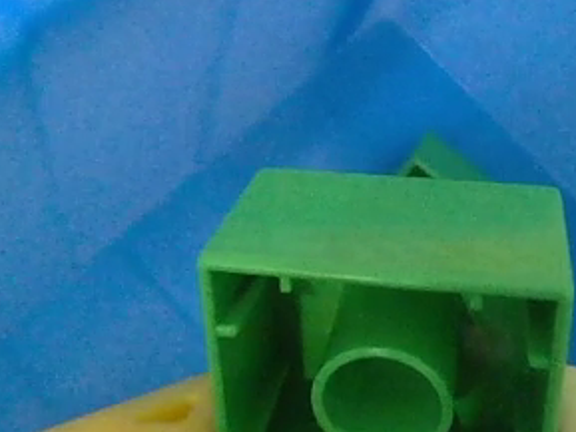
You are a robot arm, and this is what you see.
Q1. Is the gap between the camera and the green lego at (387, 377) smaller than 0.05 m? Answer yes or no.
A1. No

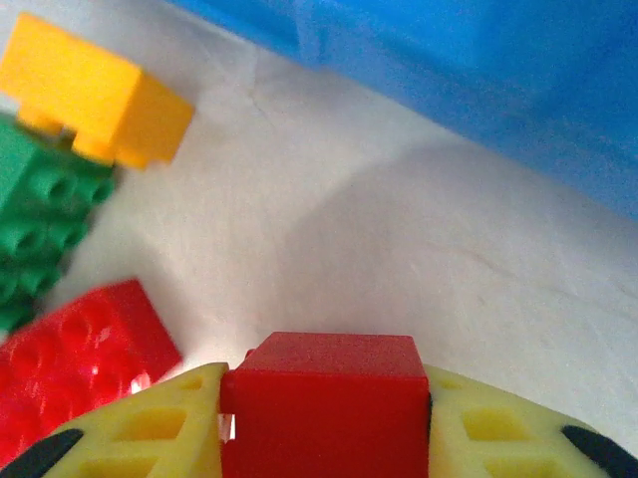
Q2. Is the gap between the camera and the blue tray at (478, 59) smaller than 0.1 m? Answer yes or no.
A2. Yes

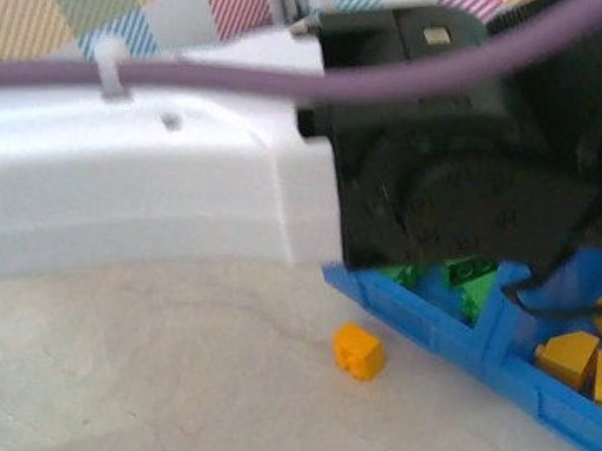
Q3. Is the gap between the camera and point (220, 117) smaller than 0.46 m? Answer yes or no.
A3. Yes

